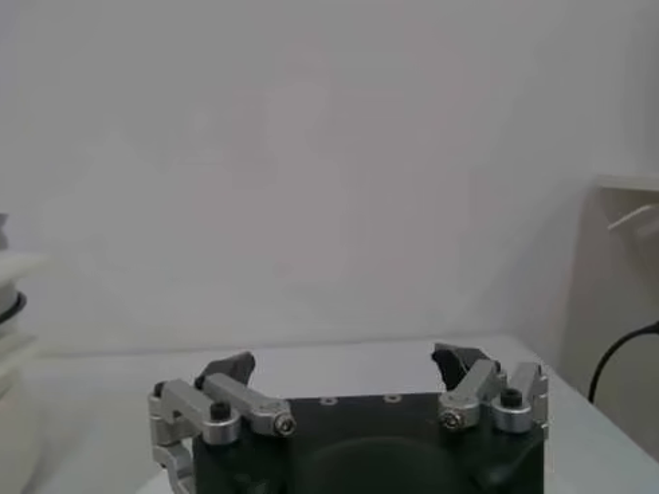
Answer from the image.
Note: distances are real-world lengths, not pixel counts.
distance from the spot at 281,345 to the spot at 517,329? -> 343 mm.
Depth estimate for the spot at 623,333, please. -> 616 mm.
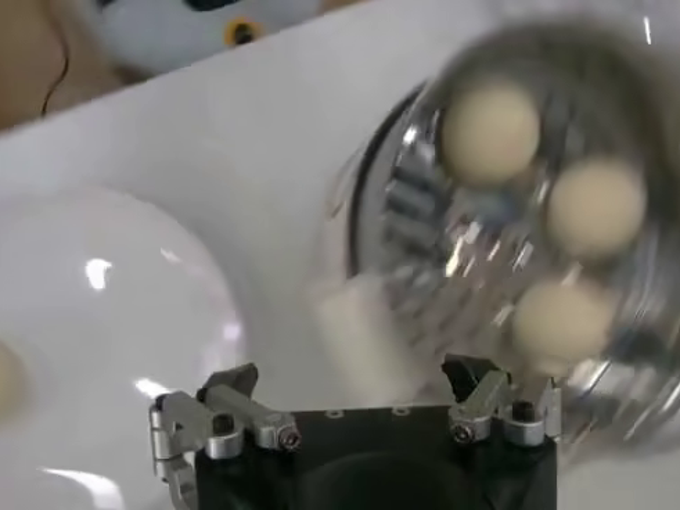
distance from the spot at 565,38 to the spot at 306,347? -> 362 mm.
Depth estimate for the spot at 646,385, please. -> 355 mm.
